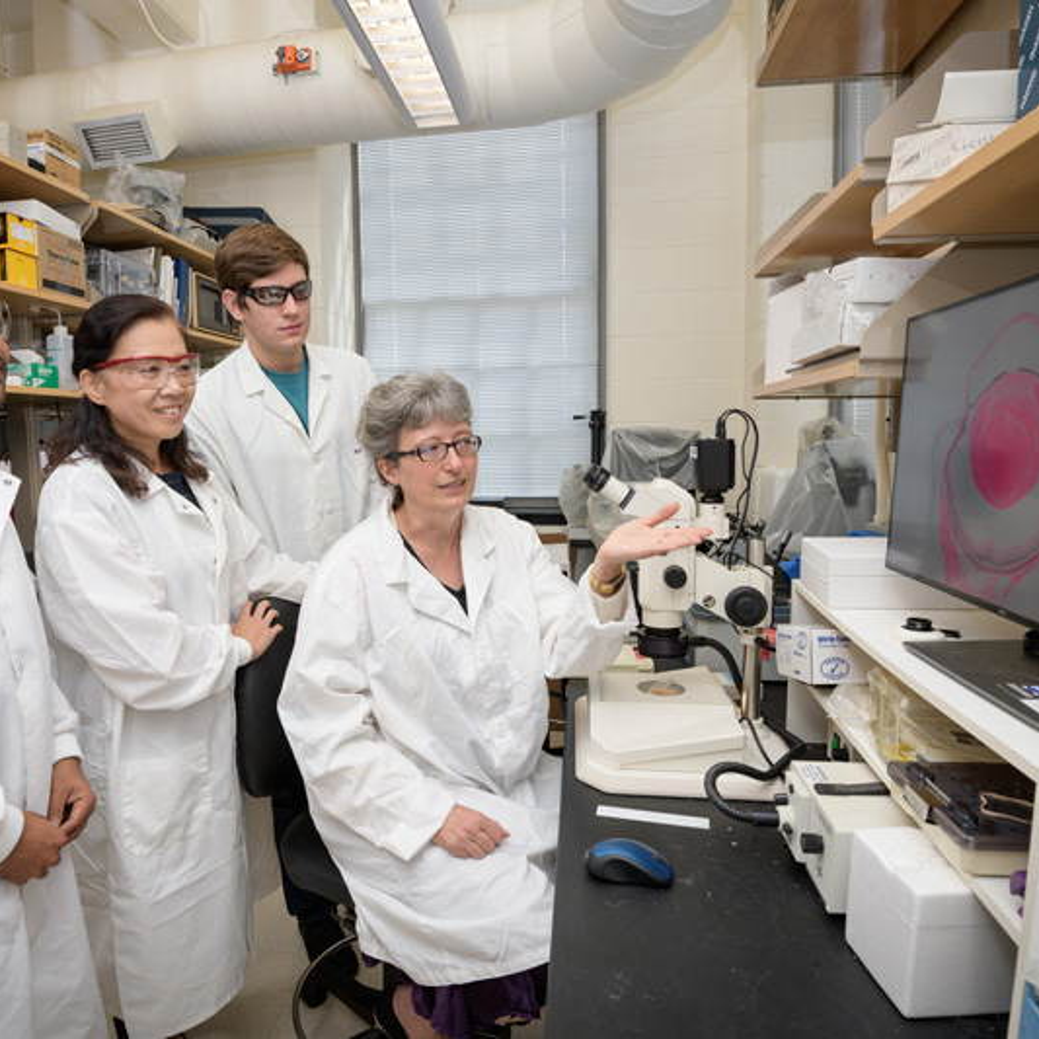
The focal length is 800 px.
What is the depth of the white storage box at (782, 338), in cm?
155.2
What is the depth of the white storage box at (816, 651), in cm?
125.7
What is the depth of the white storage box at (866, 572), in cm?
121.1
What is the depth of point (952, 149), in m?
0.94
